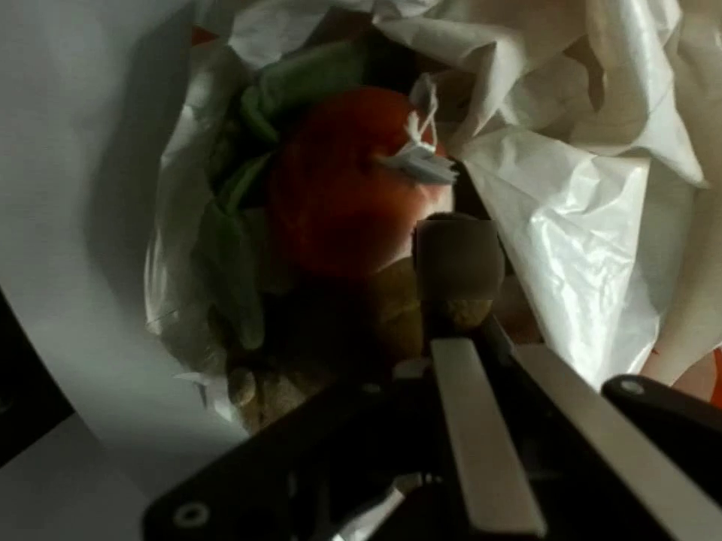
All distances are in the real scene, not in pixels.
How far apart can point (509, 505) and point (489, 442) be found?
0.060 ft

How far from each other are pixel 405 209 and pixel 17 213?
0.456 metres

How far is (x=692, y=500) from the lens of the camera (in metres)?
0.078

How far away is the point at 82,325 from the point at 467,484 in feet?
1.798

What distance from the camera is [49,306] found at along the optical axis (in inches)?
21.99

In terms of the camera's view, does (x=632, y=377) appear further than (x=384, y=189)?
No

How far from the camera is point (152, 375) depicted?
0.527 metres

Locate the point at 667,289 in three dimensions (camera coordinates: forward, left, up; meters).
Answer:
(0.233, -0.130, -0.008)

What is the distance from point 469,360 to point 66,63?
39.1cm

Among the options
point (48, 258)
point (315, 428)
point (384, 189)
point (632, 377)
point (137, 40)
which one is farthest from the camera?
point (48, 258)

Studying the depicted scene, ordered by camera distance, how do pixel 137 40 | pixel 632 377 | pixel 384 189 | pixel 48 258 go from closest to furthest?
1. pixel 632 377
2. pixel 384 189
3. pixel 137 40
4. pixel 48 258

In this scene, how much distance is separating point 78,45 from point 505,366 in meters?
0.377

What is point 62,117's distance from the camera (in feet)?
1.379

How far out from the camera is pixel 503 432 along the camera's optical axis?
3.82 inches

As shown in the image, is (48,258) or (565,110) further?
(48,258)

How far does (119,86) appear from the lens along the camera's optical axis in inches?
14.89

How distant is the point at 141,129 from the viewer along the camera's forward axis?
388 millimetres

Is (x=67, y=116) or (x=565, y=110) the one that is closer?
(x=565, y=110)

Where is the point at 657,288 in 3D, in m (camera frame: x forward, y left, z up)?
(0.232, -0.125, -0.007)

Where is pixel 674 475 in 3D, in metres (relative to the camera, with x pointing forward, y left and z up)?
(0.085, -0.048, -0.032)

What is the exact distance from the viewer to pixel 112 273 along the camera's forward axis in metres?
0.482

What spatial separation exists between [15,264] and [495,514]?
60.3 centimetres

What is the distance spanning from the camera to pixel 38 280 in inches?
21.51
